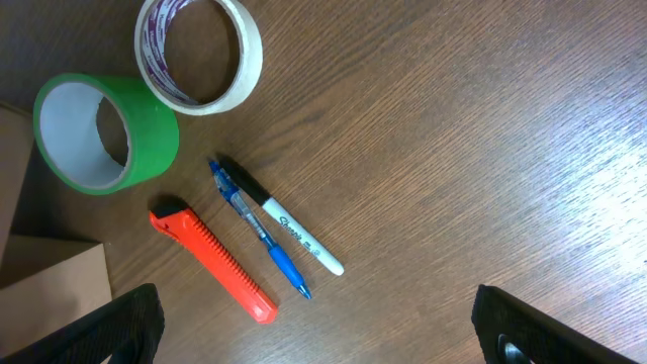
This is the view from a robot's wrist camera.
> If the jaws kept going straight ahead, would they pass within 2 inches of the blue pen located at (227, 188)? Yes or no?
No
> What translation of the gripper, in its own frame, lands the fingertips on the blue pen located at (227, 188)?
3.1 inches to the left, then 1.9 inches down, then 6.8 inches forward
